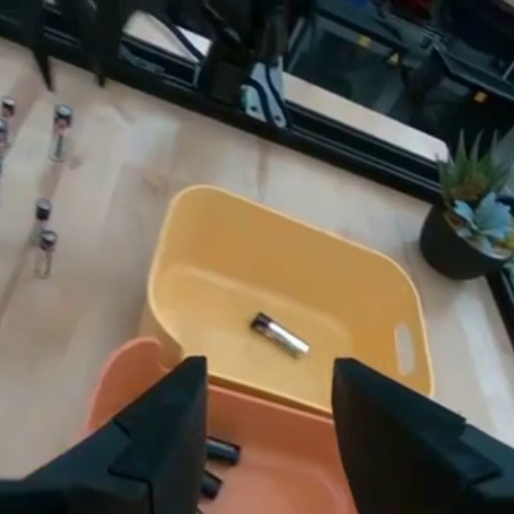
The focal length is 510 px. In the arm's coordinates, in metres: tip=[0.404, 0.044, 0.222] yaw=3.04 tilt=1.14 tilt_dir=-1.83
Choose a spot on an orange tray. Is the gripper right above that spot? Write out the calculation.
Orange tray: pixel (279, 511)
Going straight down, the gripper lands: below the image
Offset right in the image ≈ 0.103 m
Offset up in the image ≈ 0.056 m
Image right, in the arm's axes = (cos(yaw), sin(yaw)) = (cos(3.04), sin(3.04)) = (-0.995, 0.101)
Image up, in the arm's axes = (-sin(yaw), cos(yaw)) = (-0.101, -0.995)
Move = offset right * image right + offset up * image up = 0.103 * (-0.995, 0.101) + 0.056 * (-0.101, -0.995) = (-0.108, -0.045) m
Target = tip + move = (0.404, 0.044) + (-0.108, -0.045) = (0.296, -0.001) m
Distance to move = sqrt((-0.108)^2 + (-0.045)^2) = 0.117 m
Lined up (within 0.02 m)? 0.117 >= 0.02, so no
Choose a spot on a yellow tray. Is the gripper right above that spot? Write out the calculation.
Yellow tray: pixel (245, 262)
Going straight down, the gripper lands: below the image
Offset right in the image ≈ 0.069 m
Offset up in the image ≈ 0.234 m
Image right, in the arm's axes = (cos(yaw), sin(yaw)) = (cos(3.04), sin(3.04)) = (-0.995, 0.101)
Image up, in the arm's axes = (-sin(yaw), cos(yaw)) = (-0.101, -0.995)
Move = offset right * image right + offset up * image up = 0.069 * (-0.995, 0.101) + 0.234 * (-0.101, -0.995) = (-0.092, -0.226) m
Target = tip + move = (0.404, 0.044) + (-0.092, -0.226) = (0.312, -0.182) m
Distance to move = sqrt((-0.092)^2 + (-0.226)^2) = 0.244 m
Lined up (within 0.02 m)? 0.244 >= 0.02, so no
